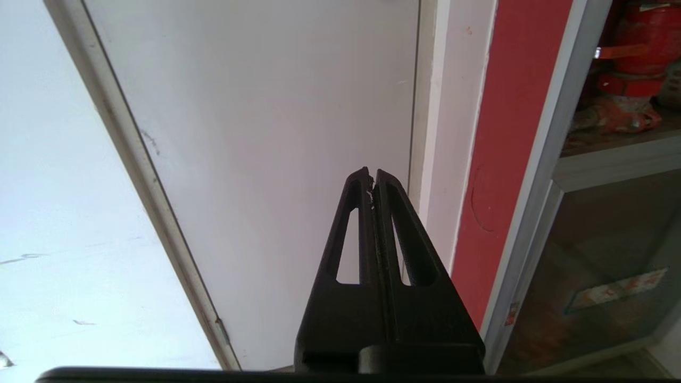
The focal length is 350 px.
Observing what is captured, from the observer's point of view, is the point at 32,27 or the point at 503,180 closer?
the point at 32,27

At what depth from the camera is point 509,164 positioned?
608 millimetres

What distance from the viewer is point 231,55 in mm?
554

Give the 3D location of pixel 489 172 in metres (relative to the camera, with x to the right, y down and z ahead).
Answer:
(0.290, -0.046, 0.671)

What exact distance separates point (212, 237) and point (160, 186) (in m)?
0.153

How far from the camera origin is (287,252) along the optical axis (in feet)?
2.644

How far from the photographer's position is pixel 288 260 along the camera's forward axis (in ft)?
2.688

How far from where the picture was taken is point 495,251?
2.295ft

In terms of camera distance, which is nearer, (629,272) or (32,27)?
(32,27)

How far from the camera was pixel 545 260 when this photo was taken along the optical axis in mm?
688

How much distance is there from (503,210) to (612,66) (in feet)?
1.004

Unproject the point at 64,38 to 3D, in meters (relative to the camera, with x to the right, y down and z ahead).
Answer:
(-0.377, -0.216, 0.472)

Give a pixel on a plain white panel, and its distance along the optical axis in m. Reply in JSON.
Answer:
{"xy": [276, 107], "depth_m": 0.615}

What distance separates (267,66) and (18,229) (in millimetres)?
511

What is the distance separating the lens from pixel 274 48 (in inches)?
22.21

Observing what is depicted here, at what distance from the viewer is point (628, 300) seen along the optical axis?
877 millimetres

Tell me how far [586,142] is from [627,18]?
0.663ft

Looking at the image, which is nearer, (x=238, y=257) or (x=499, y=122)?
(x=499, y=122)
